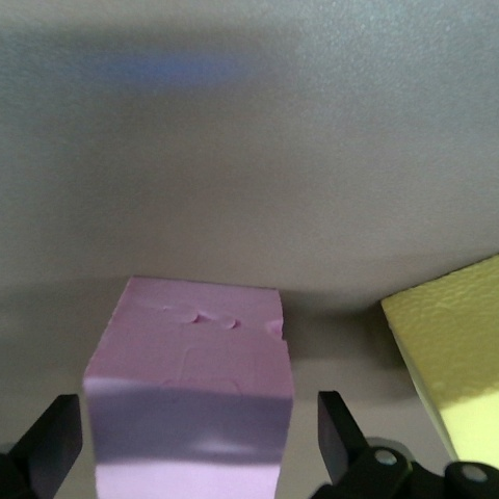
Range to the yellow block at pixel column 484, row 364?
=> 12.6 cm.
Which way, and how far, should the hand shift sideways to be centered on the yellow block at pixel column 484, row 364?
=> 9.2 cm right.
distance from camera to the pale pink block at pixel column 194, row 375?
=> 12.2 cm.
